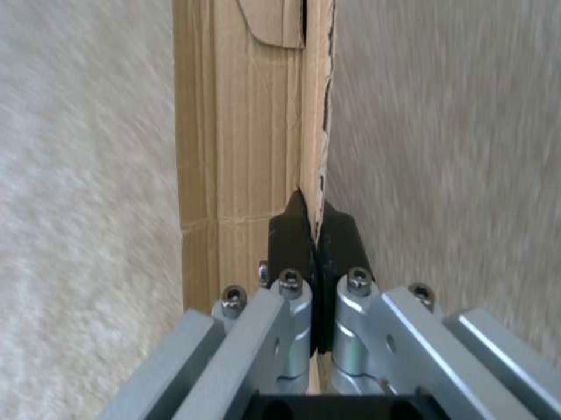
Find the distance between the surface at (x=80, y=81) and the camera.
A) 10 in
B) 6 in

A

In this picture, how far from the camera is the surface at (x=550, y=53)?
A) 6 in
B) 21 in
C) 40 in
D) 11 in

A

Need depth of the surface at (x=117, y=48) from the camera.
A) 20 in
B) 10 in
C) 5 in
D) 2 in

B

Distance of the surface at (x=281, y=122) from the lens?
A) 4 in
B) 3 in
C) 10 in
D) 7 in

D

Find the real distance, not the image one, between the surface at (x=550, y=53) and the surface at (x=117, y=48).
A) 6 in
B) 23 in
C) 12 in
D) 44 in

C

